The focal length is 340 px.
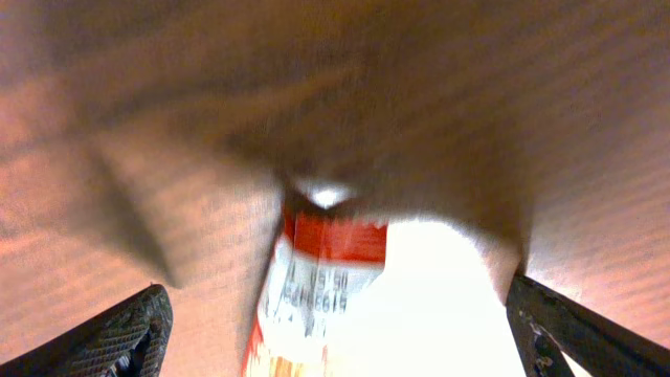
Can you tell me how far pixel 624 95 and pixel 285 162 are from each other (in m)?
0.07

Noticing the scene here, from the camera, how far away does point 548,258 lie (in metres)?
0.09

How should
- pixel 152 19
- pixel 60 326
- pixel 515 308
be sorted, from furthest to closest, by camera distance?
pixel 60 326 > pixel 515 308 > pixel 152 19

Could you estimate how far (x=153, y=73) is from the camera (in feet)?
0.24

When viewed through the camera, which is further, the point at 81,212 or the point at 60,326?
the point at 60,326

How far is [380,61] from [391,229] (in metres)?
0.04

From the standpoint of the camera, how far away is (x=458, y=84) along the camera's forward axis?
71mm

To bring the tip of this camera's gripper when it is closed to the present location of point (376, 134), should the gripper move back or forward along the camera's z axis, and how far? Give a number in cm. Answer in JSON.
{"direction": "back", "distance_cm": 1.7}

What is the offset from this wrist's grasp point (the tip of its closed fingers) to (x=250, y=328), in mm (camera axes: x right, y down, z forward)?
(-26, 11, 15)

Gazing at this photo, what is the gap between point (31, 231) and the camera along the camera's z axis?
0.10 metres

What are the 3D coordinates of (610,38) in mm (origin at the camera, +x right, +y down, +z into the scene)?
(54, -29, 66)

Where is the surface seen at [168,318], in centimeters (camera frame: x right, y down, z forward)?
(-4.6, 3.7, 9.6)

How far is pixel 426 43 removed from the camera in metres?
0.07

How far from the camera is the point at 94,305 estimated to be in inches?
4.32

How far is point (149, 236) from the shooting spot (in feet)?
0.31

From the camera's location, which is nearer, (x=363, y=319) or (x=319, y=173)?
(x=319, y=173)

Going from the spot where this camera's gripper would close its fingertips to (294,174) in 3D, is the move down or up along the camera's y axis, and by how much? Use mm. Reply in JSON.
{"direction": "up", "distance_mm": 38}

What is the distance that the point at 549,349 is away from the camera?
0.08 m

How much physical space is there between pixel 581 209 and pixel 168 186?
0.10m

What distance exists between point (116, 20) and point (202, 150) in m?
0.03

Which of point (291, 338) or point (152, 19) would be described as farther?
point (291, 338)

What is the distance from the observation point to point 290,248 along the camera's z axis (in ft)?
0.29

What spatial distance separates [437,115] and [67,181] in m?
0.10

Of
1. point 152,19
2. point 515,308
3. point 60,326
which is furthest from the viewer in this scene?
point 60,326

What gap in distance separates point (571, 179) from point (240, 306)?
0.318ft

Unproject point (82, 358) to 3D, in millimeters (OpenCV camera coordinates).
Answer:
(-47, 32, 63)

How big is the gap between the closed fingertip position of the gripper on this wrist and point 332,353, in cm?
2.7
